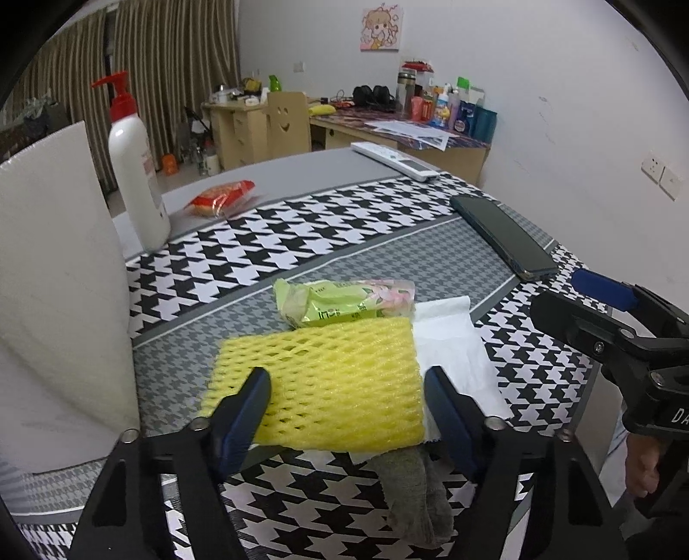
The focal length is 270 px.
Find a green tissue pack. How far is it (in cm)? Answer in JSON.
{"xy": [345, 302], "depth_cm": 14.6}
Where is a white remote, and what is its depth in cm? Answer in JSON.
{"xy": [394, 160], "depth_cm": 38.8}
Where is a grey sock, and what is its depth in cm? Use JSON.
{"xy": [414, 491], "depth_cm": 8.1}
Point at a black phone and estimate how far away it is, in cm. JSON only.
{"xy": [502, 233], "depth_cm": 26.5}
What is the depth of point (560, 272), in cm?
25.4
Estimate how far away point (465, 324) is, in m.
0.178
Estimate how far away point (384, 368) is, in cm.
11.7
